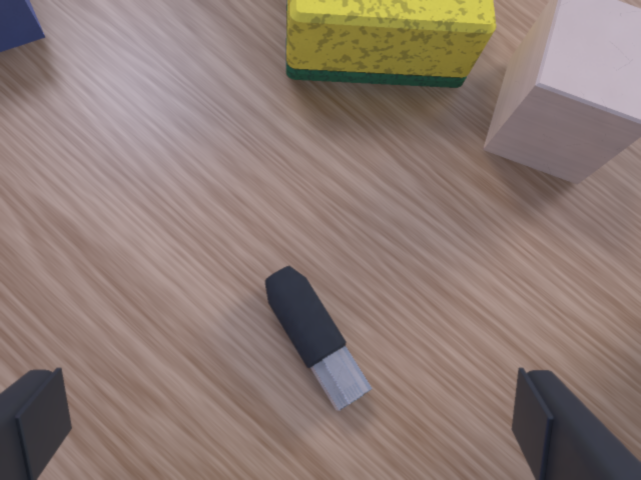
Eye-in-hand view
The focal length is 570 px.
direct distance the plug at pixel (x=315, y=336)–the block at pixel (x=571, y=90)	0.104 m
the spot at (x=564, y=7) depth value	0.176 m
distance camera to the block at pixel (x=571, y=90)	0.167 m
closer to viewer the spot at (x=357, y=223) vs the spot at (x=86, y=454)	the spot at (x=86, y=454)
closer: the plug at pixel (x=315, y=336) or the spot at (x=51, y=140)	the plug at pixel (x=315, y=336)
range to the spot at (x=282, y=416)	0.173 m
